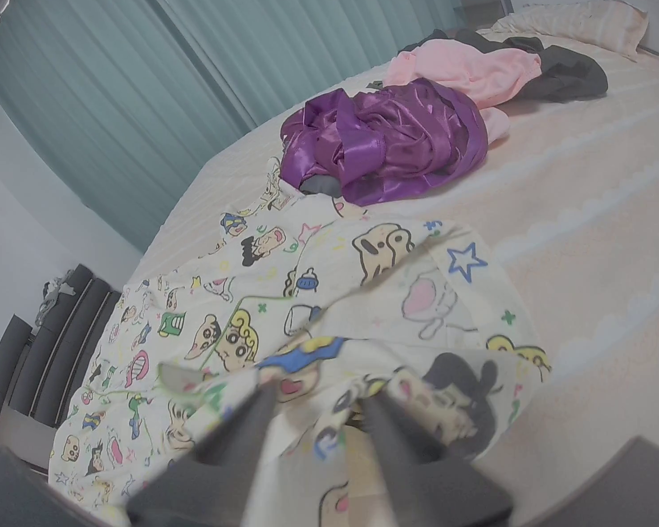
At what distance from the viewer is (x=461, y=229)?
0.138m

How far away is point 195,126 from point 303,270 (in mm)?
1654

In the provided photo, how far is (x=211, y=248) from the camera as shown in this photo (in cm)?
32.7

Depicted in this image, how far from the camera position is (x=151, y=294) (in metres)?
0.317

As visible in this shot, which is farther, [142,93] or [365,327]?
[142,93]

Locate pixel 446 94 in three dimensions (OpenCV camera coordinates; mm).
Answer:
(128, -180, 200)

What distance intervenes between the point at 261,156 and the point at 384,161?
1.544ft

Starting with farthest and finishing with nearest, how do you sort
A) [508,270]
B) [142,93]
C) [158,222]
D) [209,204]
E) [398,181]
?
[158,222] → [142,93] → [209,204] → [398,181] → [508,270]

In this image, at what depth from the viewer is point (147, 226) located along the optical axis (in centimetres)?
166.8

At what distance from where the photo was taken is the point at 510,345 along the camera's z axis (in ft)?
0.312

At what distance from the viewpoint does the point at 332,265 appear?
159 mm

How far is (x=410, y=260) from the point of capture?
153mm

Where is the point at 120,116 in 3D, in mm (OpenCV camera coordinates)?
(-1413, -1023, 1036)

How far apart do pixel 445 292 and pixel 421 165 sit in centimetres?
11.4

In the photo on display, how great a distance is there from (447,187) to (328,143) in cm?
12.5

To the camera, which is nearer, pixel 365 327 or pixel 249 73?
pixel 365 327

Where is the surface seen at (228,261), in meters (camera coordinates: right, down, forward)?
(-0.119, -0.003, 0.258)

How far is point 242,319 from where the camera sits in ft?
0.558

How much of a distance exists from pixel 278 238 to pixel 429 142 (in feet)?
0.564

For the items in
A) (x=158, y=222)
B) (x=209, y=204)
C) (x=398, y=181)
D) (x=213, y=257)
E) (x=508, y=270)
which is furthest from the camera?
(x=158, y=222)

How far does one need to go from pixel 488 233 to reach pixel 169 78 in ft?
5.820

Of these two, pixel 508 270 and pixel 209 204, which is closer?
pixel 508 270

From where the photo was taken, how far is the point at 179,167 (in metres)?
1.412
